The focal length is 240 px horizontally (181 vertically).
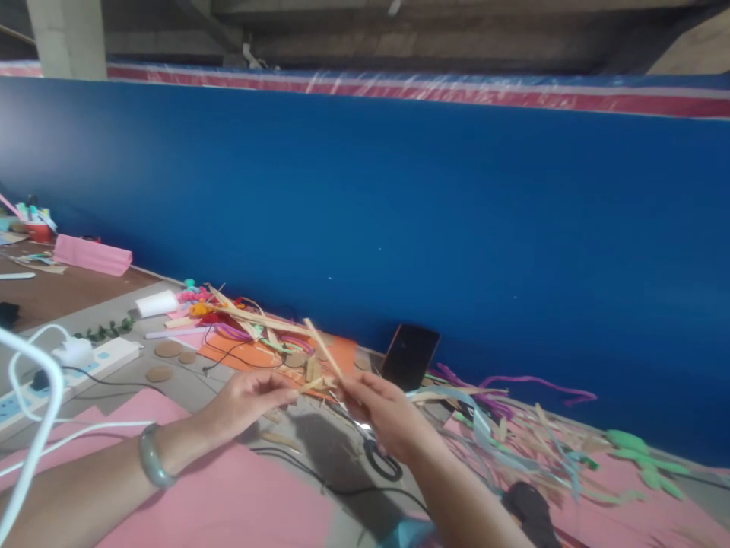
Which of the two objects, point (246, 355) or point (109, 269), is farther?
point (109, 269)

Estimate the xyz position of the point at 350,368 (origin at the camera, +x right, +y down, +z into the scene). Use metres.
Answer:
(-0.031, 0.257, 0.523)

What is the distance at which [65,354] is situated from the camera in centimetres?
20.7

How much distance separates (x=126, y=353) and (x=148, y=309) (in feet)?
0.486

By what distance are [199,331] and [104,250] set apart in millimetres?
457

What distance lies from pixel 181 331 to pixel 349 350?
0.374 m

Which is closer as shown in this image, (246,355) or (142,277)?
(246,355)

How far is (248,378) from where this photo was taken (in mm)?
267

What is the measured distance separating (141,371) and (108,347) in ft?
0.268

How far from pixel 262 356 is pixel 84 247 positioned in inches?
25.62

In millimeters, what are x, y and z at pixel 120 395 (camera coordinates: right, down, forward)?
(-327, 232, 244)

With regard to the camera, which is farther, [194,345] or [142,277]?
[142,277]

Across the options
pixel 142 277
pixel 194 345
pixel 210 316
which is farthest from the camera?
pixel 142 277

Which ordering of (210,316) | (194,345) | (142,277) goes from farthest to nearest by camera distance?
(142,277) > (210,316) > (194,345)

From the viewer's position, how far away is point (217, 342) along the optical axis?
1.387ft

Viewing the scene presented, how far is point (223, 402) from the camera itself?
230 mm

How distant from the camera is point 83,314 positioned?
1.057 ft

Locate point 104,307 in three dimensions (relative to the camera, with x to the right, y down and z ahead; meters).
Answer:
(-0.548, 0.100, 0.368)

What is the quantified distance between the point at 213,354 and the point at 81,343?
21.4cm

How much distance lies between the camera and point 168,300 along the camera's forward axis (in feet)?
1.392

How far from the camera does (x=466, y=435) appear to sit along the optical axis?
48.9 centimetres

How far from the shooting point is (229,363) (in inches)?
15.48

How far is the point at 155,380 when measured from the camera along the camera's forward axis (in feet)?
0.957
